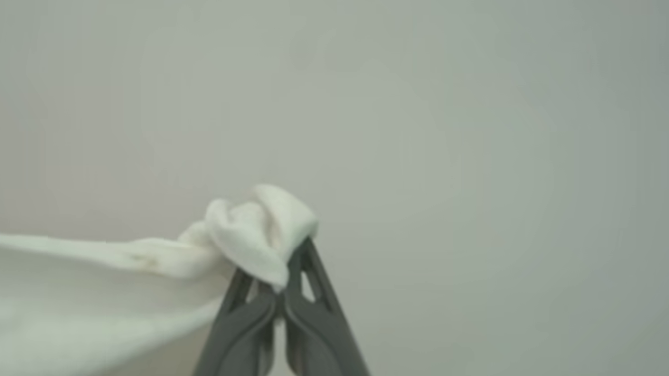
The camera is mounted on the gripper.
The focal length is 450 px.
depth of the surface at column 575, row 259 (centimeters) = 37.0
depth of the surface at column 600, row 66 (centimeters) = 32.5
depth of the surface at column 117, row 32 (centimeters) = 28.0
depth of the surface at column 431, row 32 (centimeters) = 30.8
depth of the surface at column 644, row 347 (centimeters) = 40.2
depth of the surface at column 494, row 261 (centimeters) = 36.2
